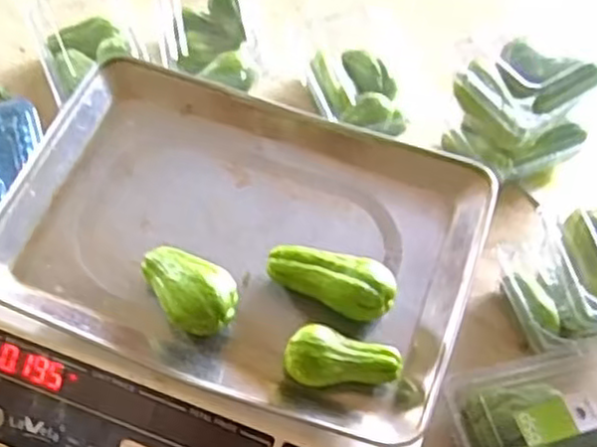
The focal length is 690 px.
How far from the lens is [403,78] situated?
72.8 centimetres

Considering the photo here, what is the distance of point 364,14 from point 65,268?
1.387ft

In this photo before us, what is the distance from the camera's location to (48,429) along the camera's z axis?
472 millimetres

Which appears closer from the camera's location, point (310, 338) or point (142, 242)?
point (310, 338)

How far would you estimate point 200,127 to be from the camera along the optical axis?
0.572 metres

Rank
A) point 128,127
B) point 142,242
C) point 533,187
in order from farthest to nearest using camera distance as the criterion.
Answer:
1. point 533,187
2. point 128,127
3. point 142,242

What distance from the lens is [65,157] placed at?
53.5 cm

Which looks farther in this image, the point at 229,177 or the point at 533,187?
the point at 533,187

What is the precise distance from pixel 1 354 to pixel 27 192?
12.1cm

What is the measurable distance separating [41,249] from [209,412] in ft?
0.559

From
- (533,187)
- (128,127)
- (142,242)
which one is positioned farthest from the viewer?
(533,187)

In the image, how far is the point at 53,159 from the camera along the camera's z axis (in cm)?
53.0

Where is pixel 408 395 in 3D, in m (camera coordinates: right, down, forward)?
(0.072, 0.115, 0.458)

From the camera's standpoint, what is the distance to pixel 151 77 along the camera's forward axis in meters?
0.587

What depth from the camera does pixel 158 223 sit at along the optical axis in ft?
1.693

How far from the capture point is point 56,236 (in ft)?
1.626

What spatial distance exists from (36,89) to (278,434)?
47.4cm

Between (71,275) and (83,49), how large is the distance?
31.7cm

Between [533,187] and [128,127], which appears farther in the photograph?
[533,187]

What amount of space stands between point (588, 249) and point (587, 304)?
0.044 metres

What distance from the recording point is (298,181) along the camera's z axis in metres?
0.553

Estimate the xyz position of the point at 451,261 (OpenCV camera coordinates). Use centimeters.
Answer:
(10.7, 3.0, 51.6)

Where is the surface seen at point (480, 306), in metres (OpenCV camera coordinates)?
(0.155, 0.075, 0.618)
